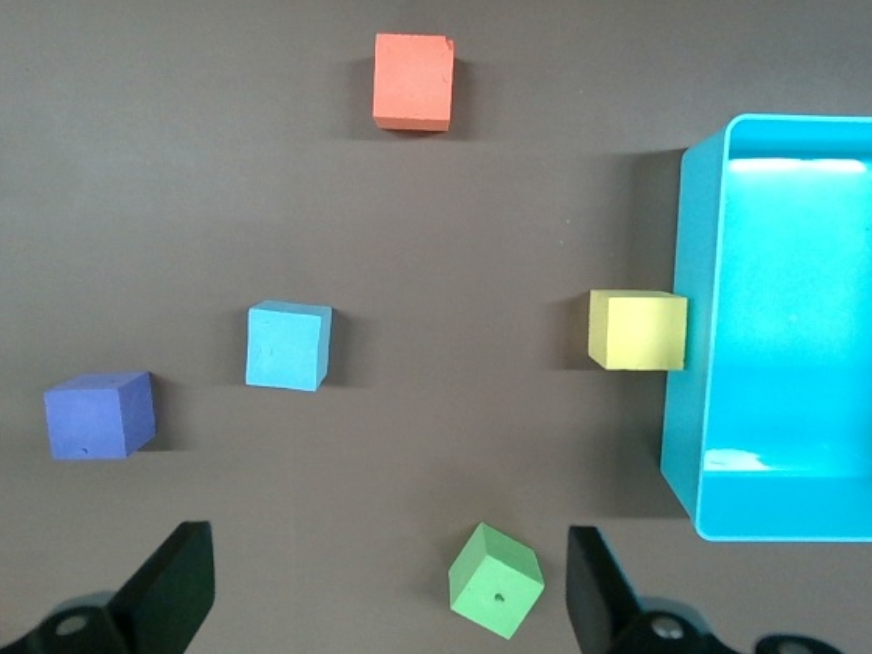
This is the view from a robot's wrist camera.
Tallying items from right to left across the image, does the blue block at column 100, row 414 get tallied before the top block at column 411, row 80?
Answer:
no
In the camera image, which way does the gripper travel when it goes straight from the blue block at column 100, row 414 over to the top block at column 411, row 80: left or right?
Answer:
right
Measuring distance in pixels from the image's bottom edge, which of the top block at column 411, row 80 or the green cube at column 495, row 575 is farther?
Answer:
the top block
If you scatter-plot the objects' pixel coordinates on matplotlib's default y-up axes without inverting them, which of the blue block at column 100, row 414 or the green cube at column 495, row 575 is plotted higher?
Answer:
the green cube
